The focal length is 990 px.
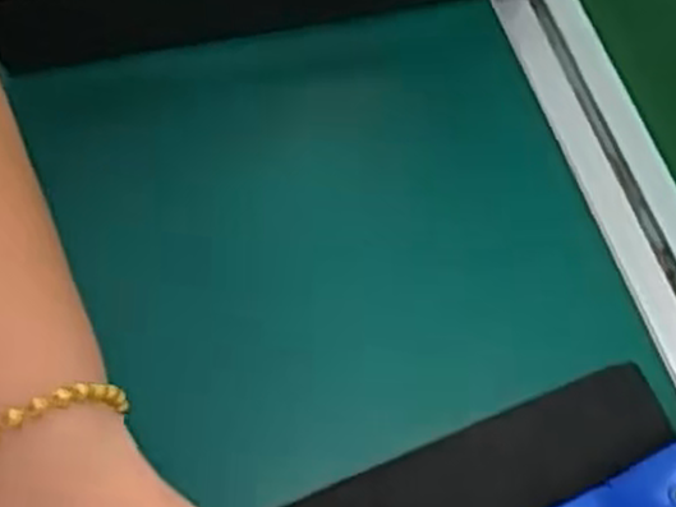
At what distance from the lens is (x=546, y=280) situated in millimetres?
483

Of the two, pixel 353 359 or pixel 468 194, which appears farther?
pixel 353 359

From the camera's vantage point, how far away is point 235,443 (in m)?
0.539

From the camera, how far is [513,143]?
45.5cm

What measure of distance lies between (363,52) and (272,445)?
0.219m

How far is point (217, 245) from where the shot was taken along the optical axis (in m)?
0.508

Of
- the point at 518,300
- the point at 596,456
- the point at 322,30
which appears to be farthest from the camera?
the point at 518,300

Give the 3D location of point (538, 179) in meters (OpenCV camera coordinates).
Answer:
(0.094, -0.035, 0.460)

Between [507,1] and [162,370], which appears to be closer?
[507,1]

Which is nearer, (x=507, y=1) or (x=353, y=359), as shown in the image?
(x=507, y=1)

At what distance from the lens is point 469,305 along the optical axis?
503mm

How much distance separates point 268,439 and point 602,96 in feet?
0.813

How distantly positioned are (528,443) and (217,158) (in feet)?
0.659

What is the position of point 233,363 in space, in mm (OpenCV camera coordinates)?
(-55, 57, 532)

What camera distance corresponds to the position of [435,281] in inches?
19.84

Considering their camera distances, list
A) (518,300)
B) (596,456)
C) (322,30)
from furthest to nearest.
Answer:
(518,300)
(322,30)
(596,456)

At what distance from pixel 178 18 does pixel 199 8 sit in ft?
0.035

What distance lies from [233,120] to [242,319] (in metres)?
0.113

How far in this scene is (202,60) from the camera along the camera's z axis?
44.6cm

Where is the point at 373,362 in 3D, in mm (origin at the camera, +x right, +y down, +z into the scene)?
(19, 56, 525)

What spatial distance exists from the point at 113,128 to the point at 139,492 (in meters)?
0.211

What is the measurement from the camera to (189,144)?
0.476 m

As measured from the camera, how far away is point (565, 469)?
0.385m
